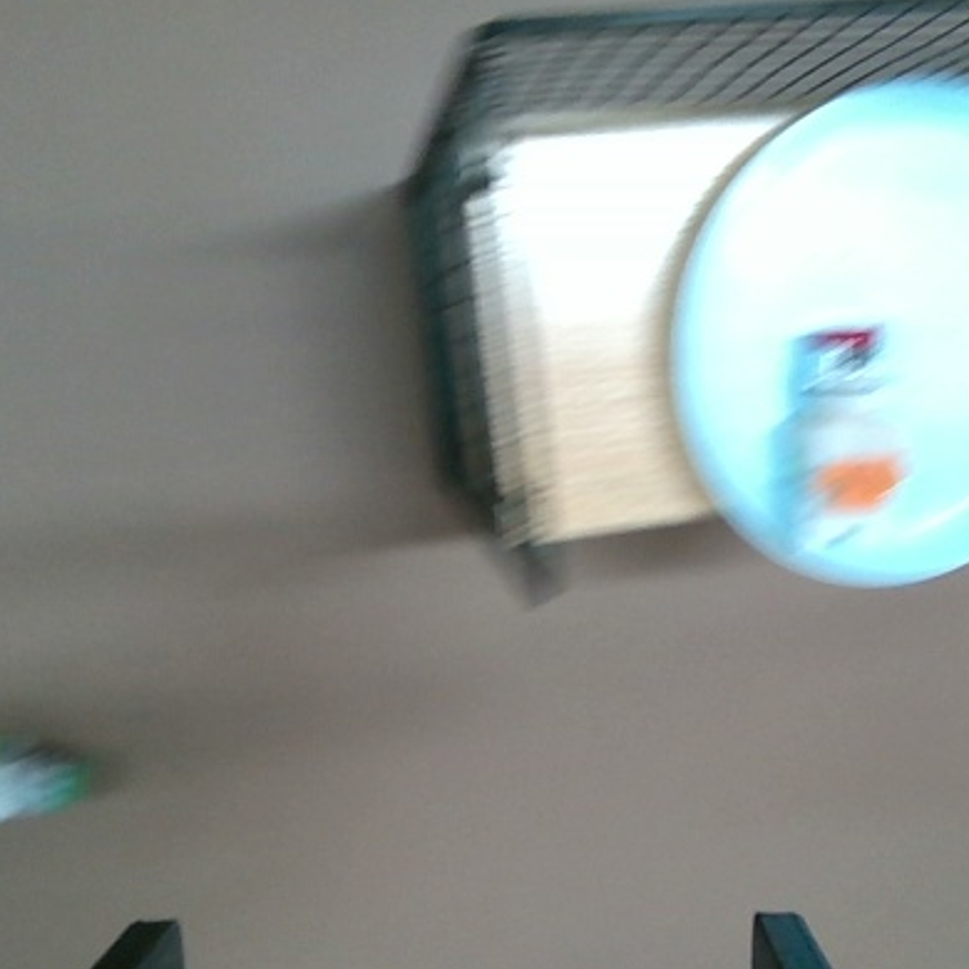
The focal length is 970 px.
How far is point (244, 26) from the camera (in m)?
0.449
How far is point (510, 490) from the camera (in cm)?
36.5
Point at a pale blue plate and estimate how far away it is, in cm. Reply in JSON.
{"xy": [932, 209], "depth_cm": 36.6}
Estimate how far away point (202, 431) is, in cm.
48.9
